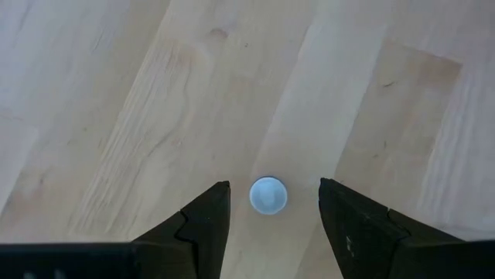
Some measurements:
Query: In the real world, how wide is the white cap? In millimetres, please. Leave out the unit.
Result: 20
